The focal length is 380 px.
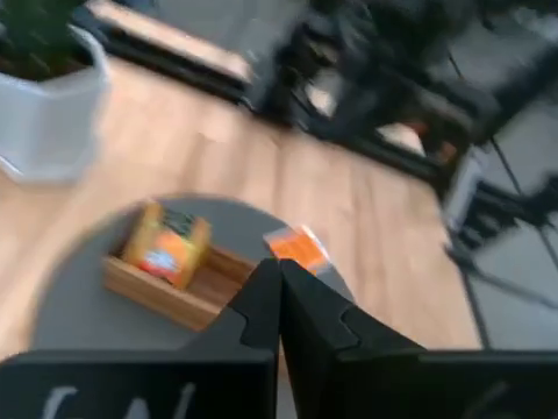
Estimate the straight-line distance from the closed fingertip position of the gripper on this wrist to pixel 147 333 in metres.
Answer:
0.30

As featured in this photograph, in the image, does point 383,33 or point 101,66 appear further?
point 101,66

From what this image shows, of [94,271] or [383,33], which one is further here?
[94,271]

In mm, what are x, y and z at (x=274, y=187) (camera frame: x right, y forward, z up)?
(-8, 591, 33)

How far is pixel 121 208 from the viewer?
1.470 ft

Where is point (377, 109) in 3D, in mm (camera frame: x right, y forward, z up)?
(85, 340, 87)

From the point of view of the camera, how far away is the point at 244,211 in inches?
20.76

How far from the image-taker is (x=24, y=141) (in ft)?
1.20

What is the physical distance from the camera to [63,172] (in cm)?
42.2

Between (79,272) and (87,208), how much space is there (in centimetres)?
8.9

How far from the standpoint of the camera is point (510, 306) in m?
2.02

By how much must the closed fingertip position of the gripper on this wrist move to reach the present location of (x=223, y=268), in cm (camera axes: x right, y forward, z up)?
(-6.4, 31.6, -4.7)

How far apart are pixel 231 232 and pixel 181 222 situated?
0.11 meters

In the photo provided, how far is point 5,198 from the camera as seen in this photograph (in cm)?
39.1

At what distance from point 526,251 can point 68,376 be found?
9.410 feet

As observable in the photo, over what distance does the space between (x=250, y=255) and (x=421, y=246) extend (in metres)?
0.32

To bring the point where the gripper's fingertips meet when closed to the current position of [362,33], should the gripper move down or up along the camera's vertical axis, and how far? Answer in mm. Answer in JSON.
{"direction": "up", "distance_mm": 178}

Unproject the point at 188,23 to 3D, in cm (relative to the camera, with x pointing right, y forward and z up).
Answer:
(-64.4, 263.5, 132.2)

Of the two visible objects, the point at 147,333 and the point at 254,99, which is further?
the point at 254,99

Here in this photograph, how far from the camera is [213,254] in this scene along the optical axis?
41.8 cm

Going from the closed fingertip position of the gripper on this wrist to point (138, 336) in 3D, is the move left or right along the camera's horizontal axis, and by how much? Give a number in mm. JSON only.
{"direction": "left", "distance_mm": 139}

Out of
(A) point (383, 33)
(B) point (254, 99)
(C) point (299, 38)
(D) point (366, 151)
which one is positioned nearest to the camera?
(A) point (383, 33)

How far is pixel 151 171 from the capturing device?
0.51 metres

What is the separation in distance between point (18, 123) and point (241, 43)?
2.67 m

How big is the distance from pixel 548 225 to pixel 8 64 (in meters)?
1.00

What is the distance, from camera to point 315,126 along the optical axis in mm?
716

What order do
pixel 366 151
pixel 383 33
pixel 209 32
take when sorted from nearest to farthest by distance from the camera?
pixel 383 33
pixel 366 151
pixel 209 32
